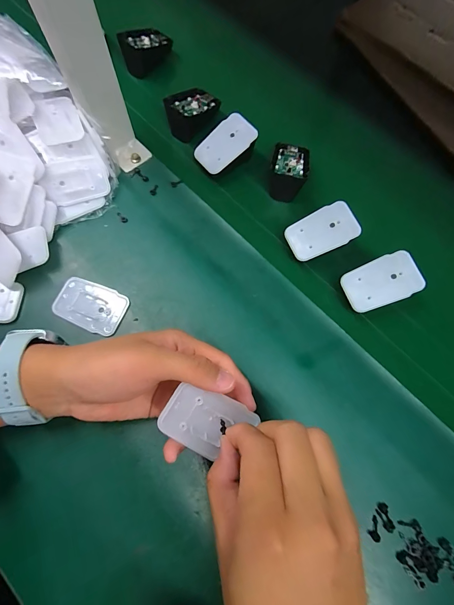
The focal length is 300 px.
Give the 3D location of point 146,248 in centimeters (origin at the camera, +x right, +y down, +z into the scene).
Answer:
(-8.6, -5.8, 32.1)

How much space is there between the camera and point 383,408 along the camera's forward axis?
27.5cm

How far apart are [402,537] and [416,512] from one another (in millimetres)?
24

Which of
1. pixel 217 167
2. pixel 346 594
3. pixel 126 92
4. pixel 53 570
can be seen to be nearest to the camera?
pixel 346 594

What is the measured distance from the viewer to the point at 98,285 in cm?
30.4

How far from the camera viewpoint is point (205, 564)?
0.236m

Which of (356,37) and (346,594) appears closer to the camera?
(346,594)

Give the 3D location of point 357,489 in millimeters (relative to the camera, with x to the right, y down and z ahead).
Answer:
(111, 160, 256)

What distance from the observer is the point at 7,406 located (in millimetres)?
214

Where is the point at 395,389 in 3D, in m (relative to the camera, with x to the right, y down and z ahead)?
(0.157, 0.081, 0.280)

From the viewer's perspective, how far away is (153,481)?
25.2cm

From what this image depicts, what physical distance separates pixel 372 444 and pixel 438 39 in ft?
1.812

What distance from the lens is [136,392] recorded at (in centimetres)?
20.1

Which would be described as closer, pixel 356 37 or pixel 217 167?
pixel 217 167

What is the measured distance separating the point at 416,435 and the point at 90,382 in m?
0.280

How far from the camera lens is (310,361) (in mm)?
288

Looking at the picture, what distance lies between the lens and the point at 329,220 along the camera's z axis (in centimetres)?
30.7

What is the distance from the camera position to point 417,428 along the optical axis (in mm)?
272

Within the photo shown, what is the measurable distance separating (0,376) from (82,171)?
0.726ft

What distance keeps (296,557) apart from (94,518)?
0.627ft

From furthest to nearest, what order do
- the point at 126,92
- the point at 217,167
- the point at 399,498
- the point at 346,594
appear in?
the point at 126,92 → the point at 217,167 → the point at 399,498 → the point at 346,594

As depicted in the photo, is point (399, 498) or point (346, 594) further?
point (399, 498)

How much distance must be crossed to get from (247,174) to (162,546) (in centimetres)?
38.0
